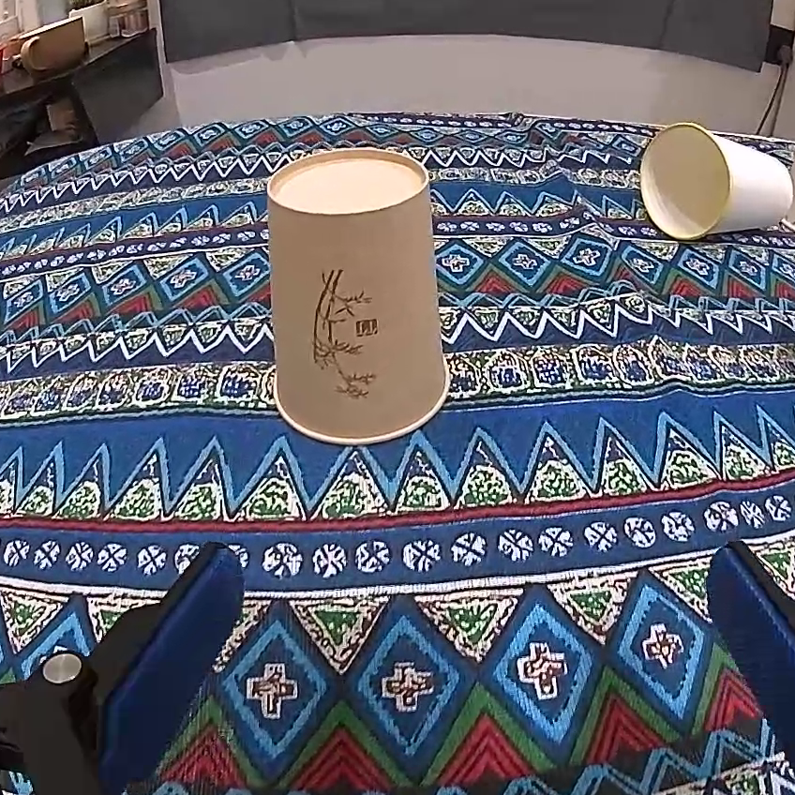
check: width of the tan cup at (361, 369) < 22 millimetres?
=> Nope
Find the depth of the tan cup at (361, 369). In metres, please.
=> 0.19 metres
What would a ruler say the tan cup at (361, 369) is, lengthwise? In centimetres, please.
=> 10 centimetres
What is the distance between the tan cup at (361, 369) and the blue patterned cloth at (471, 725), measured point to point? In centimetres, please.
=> 11 centimetres
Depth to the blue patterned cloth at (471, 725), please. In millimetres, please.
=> 133 millimetres
